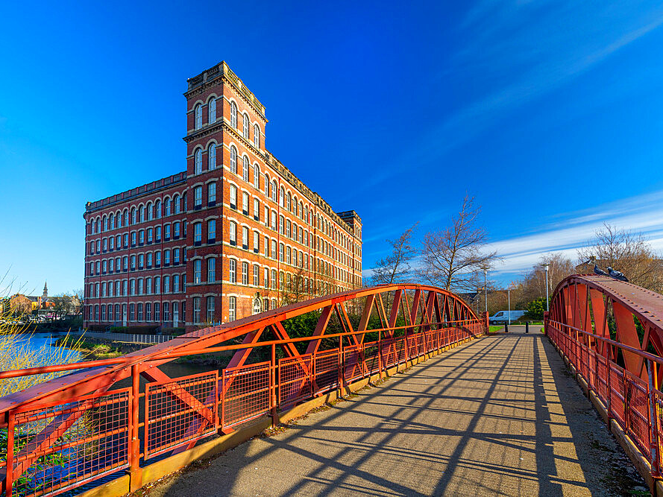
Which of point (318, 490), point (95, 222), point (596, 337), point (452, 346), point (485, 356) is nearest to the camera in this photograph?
point (318, 490)

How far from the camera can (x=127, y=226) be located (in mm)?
42661

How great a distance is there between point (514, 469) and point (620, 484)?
1079mm

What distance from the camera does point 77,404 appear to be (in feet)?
13.6

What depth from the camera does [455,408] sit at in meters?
7.29

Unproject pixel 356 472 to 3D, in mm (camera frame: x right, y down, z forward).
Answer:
(305, 2793, 4458)

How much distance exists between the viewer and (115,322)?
41596mm

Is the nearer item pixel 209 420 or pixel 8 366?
pixel 209 420

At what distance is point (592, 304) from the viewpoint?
9.12 meters

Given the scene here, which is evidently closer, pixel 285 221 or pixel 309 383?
pixel 309 383

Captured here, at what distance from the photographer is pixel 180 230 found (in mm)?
38004

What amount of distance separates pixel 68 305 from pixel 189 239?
1860 inches

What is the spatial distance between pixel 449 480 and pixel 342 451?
1.53 m

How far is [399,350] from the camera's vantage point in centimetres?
1262

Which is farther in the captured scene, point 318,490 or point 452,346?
point 452,346

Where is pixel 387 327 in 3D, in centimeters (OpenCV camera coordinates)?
(184, 261, 1181)

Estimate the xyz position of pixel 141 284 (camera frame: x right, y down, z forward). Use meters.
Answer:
(-21.38, 4.02, 40.02)

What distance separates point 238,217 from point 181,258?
10977 mm

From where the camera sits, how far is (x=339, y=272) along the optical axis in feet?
193

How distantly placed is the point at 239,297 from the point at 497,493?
27.7 metres

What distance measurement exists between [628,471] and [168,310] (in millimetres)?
38781

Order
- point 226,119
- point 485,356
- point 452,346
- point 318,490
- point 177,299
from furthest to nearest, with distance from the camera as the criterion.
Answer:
point 177,299, point 226,119, point 452,346, point 485,356, point 318,490

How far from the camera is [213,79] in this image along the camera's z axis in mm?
29699
